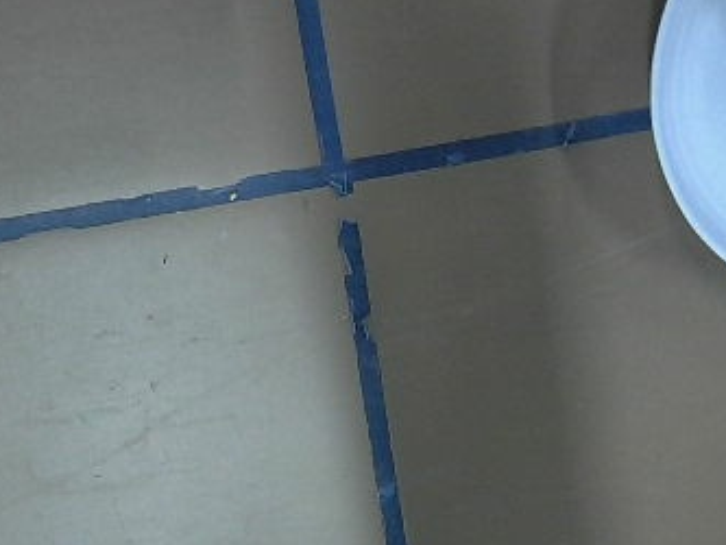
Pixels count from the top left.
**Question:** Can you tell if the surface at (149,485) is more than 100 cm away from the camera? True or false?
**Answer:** False.

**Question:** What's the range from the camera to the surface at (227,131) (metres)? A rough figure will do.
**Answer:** 0.45 m.

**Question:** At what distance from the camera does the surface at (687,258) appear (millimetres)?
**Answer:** The surface at (687,258) sits about 478 mm away.

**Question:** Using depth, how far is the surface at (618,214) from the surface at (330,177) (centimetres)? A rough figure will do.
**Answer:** They're about 13 cm apart.

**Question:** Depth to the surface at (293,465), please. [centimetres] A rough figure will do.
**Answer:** Estimated at 48 cm.

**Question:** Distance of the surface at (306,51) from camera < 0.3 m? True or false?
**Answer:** False.

